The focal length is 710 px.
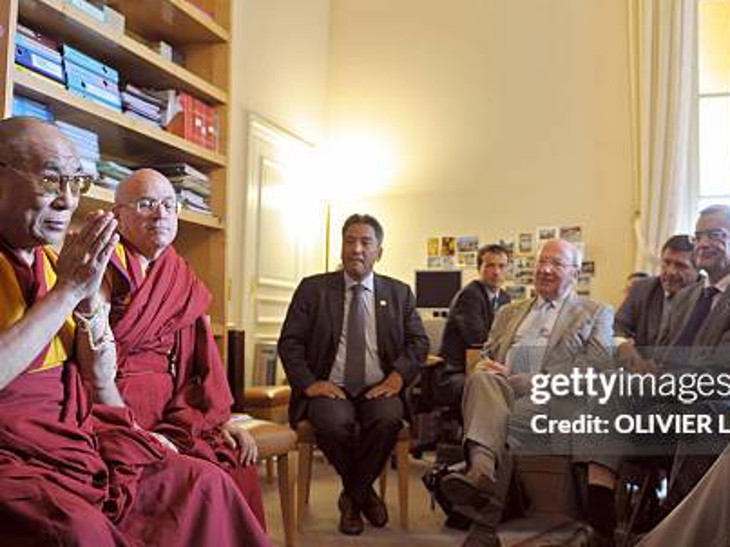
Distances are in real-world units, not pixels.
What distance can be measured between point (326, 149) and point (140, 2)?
250 centimetres

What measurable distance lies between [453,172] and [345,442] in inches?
108

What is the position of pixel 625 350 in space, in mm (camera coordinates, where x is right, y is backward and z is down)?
(1059, -2836, 313)

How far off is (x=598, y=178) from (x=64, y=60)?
3.52 m

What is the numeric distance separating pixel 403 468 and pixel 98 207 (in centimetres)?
172

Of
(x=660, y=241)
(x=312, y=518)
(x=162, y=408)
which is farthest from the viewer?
(x=660, y=241)

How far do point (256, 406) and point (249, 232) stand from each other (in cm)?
130

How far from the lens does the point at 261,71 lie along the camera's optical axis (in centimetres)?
470

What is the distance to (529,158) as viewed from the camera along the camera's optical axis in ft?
16.8

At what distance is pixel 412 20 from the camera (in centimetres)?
552

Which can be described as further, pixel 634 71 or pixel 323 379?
pixel 634 71

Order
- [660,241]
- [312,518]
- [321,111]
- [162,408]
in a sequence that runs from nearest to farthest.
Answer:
[162,408], [312,518], [660,241], [321,111]

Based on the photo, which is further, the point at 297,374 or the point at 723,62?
the point at 723,62

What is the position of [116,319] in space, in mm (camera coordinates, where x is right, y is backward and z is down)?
(-734, -2171, 138)

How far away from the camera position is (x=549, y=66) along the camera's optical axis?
5112mm

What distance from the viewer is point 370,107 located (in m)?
5.56

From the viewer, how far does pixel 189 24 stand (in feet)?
11.4

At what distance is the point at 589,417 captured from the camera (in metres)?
2.65

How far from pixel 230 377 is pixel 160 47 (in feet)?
5.32

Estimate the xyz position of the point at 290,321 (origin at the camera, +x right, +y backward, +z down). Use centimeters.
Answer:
(-36, -353, 24)

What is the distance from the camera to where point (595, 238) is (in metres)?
4.90

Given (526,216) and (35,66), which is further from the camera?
(526,216)

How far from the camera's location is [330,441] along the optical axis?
312 cm
